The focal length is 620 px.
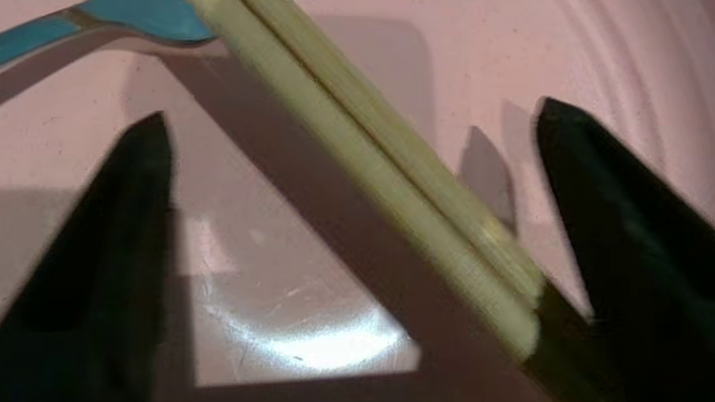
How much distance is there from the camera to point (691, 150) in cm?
16.6

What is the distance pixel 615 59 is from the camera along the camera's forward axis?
171 mm

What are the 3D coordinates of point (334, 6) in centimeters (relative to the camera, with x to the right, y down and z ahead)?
(-0.6, -5.0, 15.6)

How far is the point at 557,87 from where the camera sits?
0.168m

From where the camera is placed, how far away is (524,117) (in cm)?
16.3

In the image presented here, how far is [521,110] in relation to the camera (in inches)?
6.43

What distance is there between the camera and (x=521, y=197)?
0.159 m

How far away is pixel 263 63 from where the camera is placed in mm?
111

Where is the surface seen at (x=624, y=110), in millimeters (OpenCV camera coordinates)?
(72, -25, 171)

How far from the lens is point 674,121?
0.167m

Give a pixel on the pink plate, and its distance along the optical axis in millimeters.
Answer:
[563, 10], 172 millimeters
